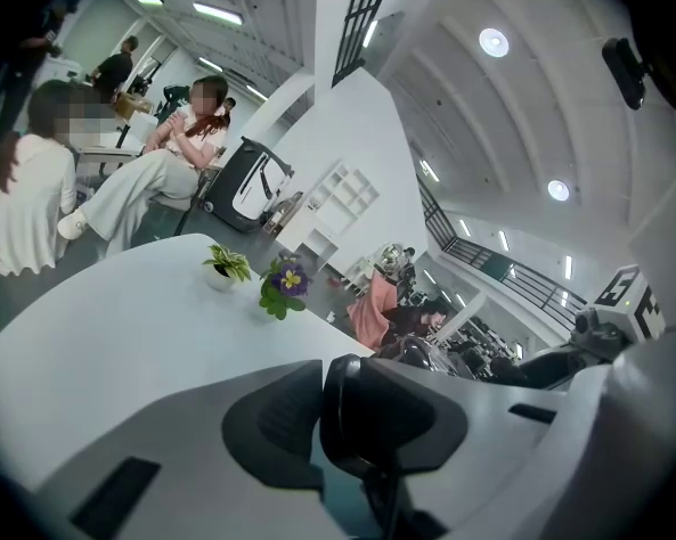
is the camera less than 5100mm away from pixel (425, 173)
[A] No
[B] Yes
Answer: A
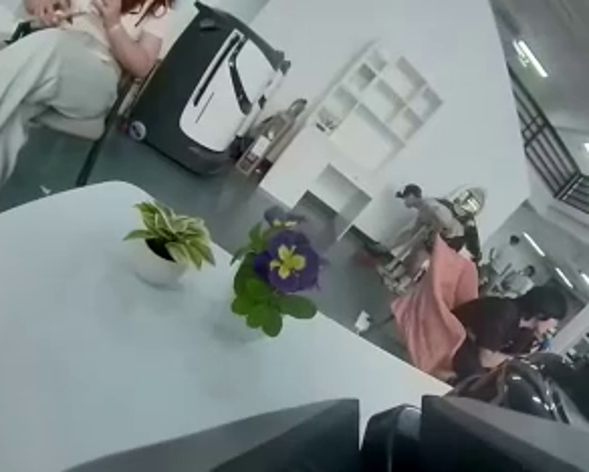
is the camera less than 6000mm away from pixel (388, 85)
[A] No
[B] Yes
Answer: B
